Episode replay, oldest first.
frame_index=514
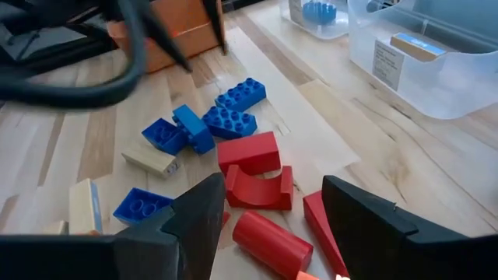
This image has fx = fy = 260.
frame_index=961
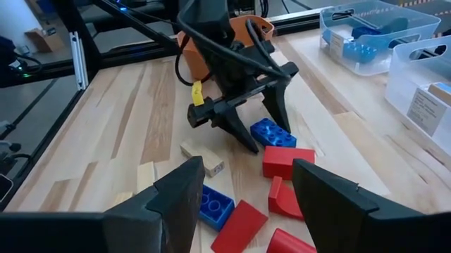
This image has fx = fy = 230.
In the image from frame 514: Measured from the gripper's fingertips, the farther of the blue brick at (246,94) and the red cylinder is the blue brick.
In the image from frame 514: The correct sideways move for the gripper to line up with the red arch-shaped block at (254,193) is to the left.
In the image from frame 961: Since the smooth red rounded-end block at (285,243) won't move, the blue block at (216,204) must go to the right in the image to meet it.
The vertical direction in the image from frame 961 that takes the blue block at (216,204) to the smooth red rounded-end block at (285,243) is down.
